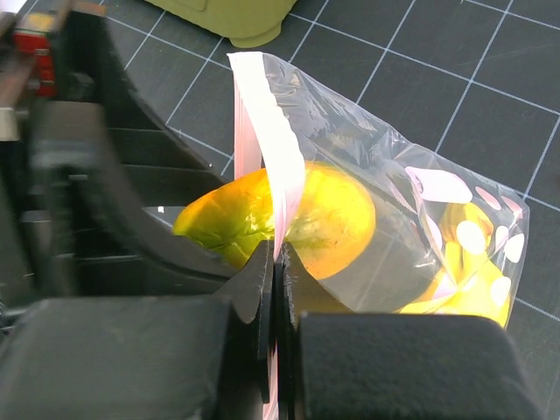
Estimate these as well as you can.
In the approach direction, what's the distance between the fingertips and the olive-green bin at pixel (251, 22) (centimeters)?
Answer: approx. 34.7 centimetres
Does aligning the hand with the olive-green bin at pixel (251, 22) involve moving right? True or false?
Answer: false
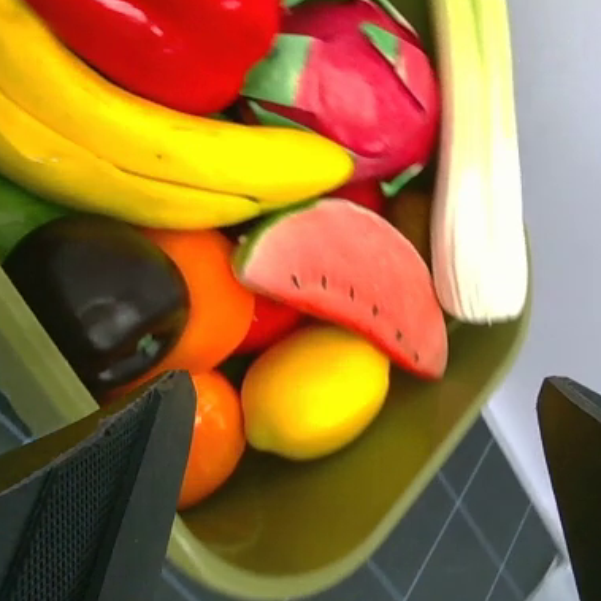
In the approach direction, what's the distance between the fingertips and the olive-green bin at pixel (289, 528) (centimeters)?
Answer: approx. 2.7 centimetres
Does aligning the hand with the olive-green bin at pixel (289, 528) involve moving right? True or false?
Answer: false
